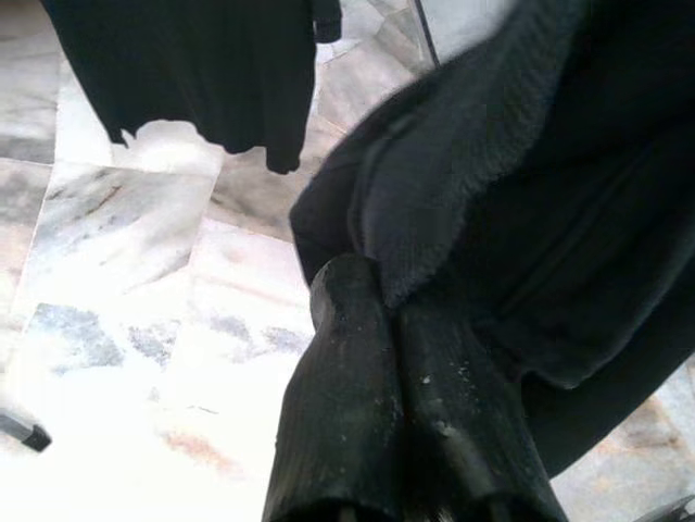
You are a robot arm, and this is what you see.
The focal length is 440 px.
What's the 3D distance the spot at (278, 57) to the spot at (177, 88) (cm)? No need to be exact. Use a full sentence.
As the crow flies, the spot at (278, 57) to the spot at (177, 88) is 23 cm.
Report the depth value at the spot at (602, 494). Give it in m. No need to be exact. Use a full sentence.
The spot at (602, 494) lies at roughly 0.69 m from the camera.
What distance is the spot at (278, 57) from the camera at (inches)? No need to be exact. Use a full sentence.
The spot at (278, 57) lies at roughly 23 in from the camera.
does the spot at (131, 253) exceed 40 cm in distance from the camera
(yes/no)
Yes.
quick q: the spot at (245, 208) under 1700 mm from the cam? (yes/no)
Yes.
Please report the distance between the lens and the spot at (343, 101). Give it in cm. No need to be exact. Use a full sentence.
The distance between the lens and the spot at (343, 101) is 103 cm.
